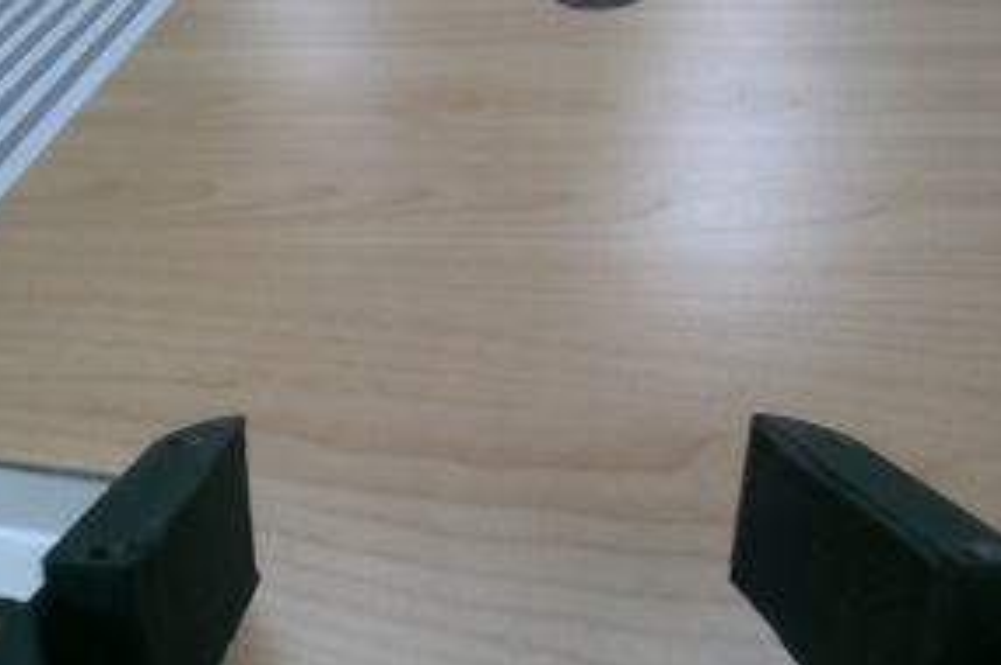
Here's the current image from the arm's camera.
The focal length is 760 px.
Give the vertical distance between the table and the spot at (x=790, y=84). 0.0 cm
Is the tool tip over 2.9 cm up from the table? yes
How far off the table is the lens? 16.4 cm
